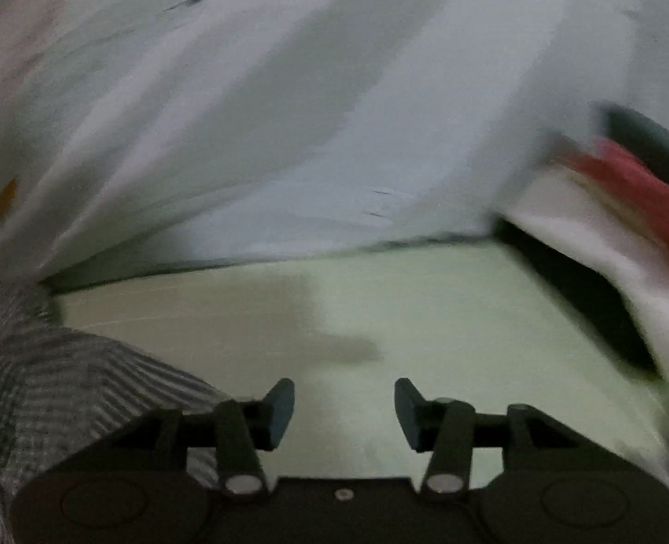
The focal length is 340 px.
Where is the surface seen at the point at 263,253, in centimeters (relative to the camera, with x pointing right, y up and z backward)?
(-8.2, 2.1, -39.0)

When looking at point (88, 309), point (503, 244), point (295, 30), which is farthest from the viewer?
point (503, 244)

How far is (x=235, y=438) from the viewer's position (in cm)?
7.0

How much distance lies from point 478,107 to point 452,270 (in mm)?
192

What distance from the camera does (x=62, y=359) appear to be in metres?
0.22

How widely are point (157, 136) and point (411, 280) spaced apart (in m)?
0.30

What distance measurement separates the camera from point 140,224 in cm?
33.5

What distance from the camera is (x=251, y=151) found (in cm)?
32.2

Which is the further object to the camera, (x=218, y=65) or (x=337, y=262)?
(x=337, y=262)

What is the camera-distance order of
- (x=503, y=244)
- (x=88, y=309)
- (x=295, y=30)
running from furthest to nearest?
(x=503, y=244)
(x=88, y=309)
(x=295, y=30)

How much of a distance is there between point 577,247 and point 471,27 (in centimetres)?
26.0

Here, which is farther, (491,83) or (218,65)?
(491,83)

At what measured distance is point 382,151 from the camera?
13.75 inches

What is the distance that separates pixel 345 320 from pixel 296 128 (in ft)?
0.63

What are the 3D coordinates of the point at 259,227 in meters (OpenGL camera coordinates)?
(-0.083, 0.050, -0.377)

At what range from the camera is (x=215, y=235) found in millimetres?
372

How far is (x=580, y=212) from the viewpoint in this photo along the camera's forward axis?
0.31m

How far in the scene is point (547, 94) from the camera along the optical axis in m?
0.33

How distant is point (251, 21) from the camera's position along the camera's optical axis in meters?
0.24

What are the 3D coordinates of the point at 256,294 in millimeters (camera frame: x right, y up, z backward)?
(-77, -22, -336)

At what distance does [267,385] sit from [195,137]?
23.5cm

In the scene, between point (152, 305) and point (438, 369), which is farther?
point (152, 305)

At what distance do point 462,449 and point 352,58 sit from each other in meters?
0.33
